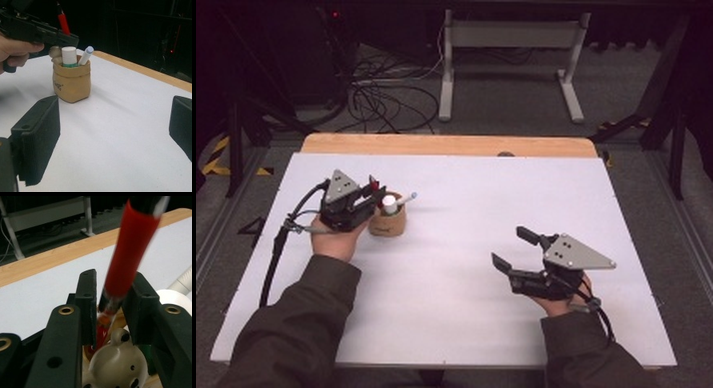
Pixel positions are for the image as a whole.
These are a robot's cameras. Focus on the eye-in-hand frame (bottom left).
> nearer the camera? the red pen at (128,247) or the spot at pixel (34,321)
red pen at (128,247)
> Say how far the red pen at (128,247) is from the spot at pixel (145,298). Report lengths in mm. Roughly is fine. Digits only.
25
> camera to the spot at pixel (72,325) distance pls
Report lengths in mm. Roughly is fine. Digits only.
66
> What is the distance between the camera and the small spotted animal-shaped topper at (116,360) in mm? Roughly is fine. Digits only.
71
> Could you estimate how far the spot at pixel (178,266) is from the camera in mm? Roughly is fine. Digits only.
301
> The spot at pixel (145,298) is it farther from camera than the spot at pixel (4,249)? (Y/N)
N
